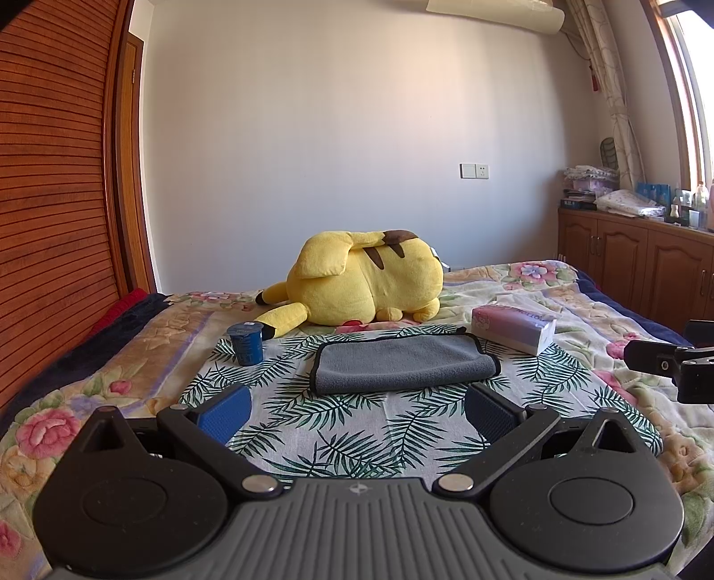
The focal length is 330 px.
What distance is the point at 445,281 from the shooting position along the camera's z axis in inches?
40.40

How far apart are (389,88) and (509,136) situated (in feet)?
2.40

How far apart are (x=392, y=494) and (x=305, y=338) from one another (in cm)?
61.9

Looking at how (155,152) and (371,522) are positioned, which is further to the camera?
(155,152)

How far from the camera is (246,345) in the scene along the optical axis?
54.6 centimetres

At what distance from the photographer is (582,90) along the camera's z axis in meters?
1.44

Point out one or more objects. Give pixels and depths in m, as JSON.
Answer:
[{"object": "bed", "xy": [580, 303], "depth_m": 0.796}, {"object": "leaf-print cloth", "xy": [340, 428], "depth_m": 0.392}]

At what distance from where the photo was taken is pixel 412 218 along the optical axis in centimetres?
171.7

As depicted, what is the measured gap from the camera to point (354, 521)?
52mm

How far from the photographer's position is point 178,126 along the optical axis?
1.45 meters

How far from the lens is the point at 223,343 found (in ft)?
2.08

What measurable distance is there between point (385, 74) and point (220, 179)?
1.06 meters

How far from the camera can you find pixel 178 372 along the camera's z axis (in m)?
0.55

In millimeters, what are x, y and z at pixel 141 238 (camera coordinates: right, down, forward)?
(-1223, -392, 1534)

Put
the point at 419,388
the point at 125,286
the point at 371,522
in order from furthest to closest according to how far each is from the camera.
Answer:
the point at 125,286, the point at 419,388, the point at 371,522

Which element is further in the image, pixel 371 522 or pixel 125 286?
pixel 125 286

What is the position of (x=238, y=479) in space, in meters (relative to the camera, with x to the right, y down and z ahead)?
(-0.026, 0.036, 0.061)

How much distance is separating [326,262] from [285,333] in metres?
0.18
